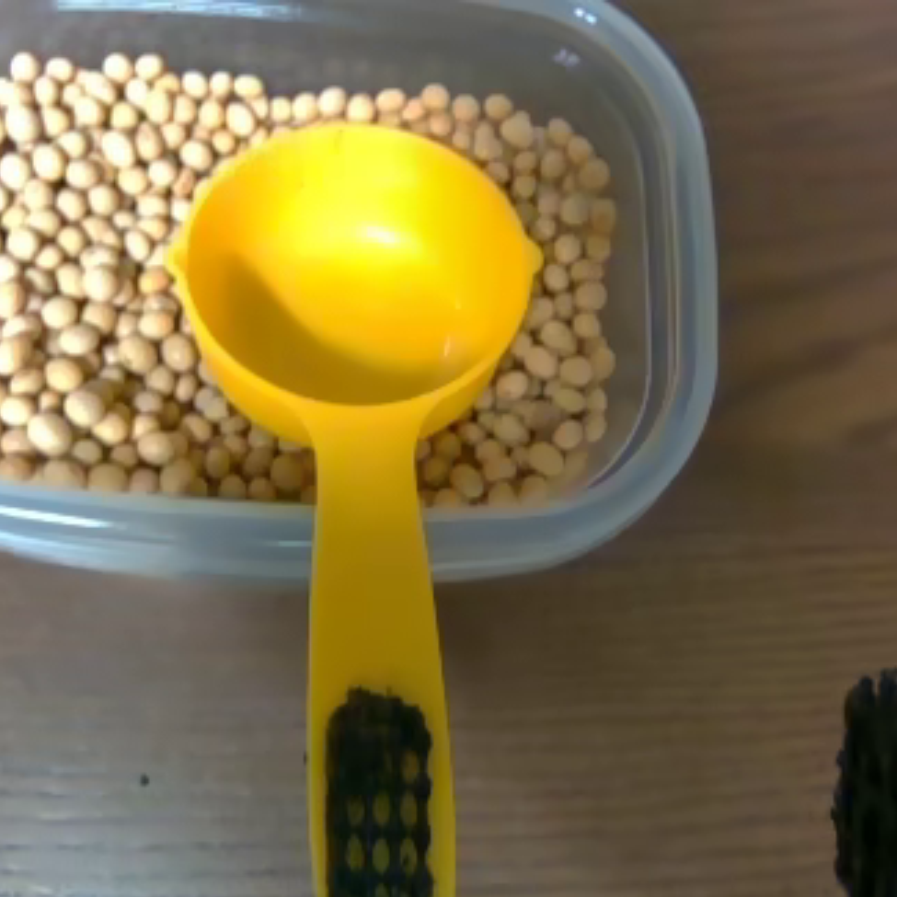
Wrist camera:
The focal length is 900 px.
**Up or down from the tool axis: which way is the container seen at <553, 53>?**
up

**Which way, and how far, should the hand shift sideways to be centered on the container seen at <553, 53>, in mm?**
right: 39 millimeters

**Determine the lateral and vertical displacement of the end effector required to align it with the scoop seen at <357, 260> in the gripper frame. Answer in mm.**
left: 1 millimeter / up: 37 millimeters

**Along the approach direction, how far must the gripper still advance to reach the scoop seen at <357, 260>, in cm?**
about 12.0 centimeters

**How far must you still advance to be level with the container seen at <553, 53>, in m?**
about 0.132 meters

